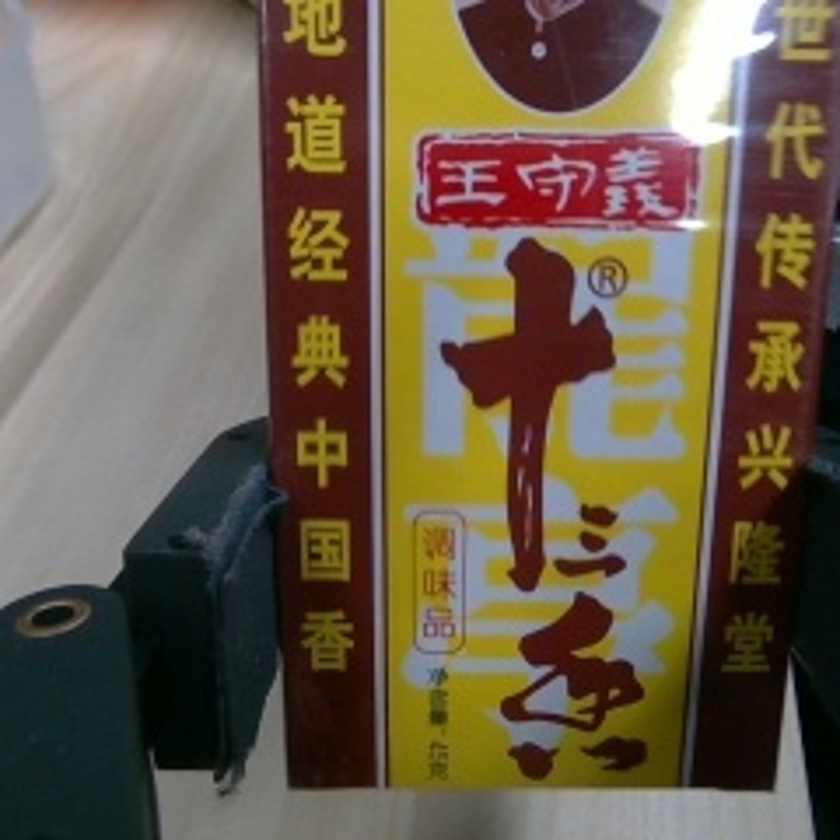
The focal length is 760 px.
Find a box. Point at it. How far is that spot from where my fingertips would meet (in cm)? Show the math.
Where the fingertips would meet: pixel (523, 470), depth ≈ 11.4 cm
Box: pixel (547, 162), depth ≈ 7.4 cm
Forward = object depth − fingertip depth = 7.4 − 11.4 = -4.0 cm
Right of the fingertips ≈ -0.1 cm
Down from the fingertips ≈ -3.3 cm
Total distance = √(forward² + right² + down²) = √((-4.0)² + (-0.1)² + (-3.3)²) = 5.2 cm
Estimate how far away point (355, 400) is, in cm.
8.1
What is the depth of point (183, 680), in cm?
6.8
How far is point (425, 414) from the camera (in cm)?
8.1
